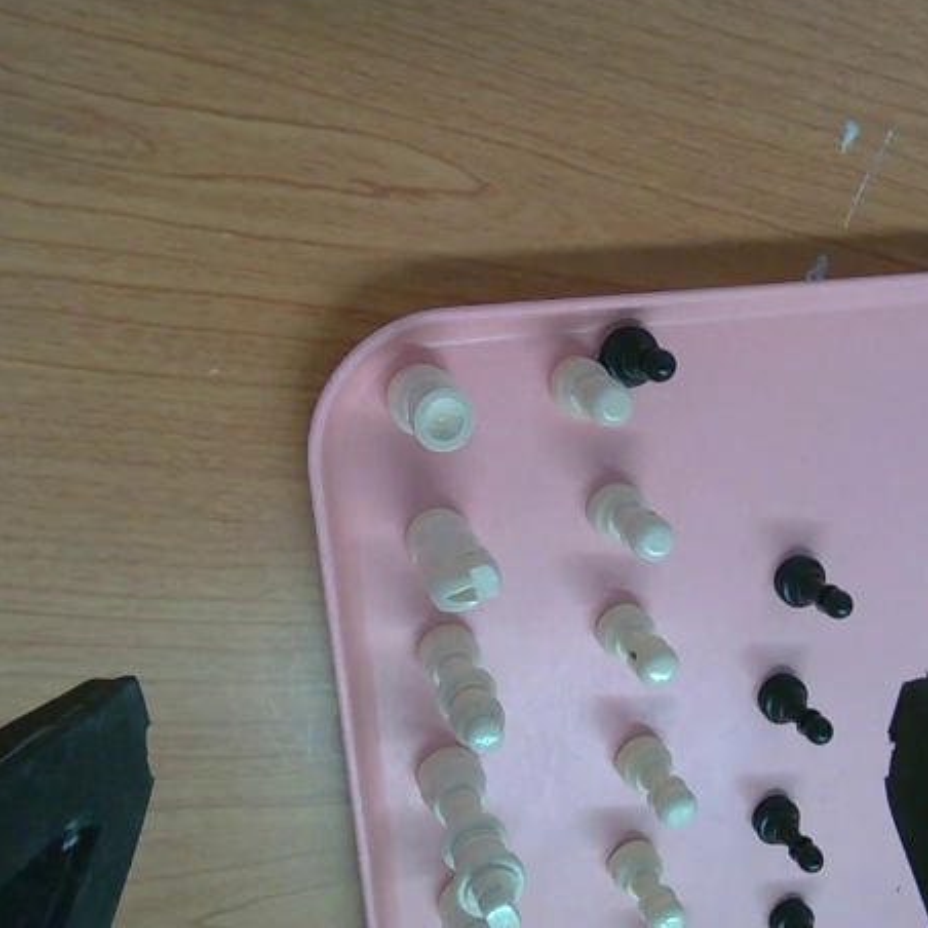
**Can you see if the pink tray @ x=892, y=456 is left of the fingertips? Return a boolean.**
false

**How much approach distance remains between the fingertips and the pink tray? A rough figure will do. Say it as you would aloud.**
fifteen centimetres

